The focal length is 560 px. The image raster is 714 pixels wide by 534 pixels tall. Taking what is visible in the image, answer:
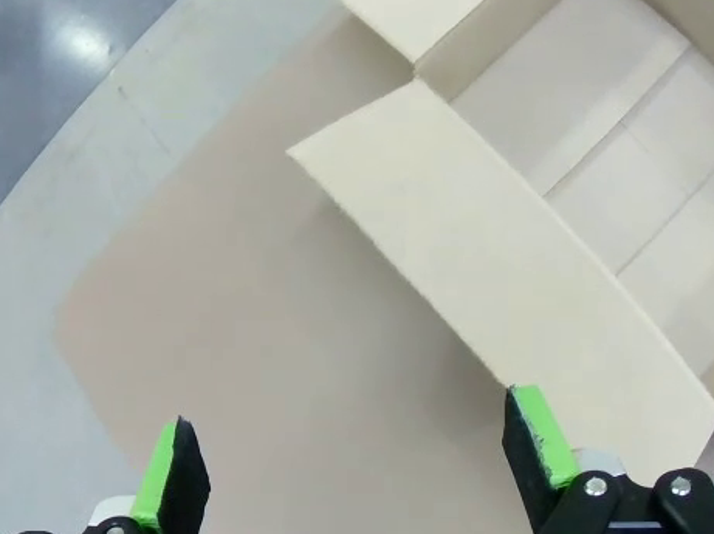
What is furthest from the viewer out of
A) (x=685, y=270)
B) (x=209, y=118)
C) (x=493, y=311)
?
(x=209, y=118)

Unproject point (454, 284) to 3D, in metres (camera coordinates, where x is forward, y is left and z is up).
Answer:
(0.342, -0.060, -0.011)

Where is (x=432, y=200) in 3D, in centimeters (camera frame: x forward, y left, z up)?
(36.8, -5.1, 4.4)

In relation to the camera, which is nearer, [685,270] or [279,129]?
[685,270]

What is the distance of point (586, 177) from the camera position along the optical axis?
47.3 cm

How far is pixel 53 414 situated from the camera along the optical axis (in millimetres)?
1631

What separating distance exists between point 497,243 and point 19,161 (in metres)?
2.010

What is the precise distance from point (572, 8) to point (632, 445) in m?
0.403

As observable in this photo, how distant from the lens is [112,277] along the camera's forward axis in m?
0.585

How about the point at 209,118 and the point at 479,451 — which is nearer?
the point at 479,451

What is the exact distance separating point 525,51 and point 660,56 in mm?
137

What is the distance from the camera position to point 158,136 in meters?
1.635

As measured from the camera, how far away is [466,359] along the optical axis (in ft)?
1.596

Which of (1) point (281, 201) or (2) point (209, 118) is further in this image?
(2) point (209, 118)

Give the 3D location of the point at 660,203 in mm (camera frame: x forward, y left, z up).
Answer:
(454, -275, 55)

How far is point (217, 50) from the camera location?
1.615 meters

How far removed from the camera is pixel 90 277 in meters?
0.592

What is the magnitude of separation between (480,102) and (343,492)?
0.386 metres

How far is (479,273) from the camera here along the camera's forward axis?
35.1 cm

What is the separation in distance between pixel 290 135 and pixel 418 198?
8.98 inches

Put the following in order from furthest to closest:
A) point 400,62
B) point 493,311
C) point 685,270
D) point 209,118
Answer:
point 209,118
point 400,62
point 685,270
point 493,311

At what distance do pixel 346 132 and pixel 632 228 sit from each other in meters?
0.273

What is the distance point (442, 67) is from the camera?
1.443 ft
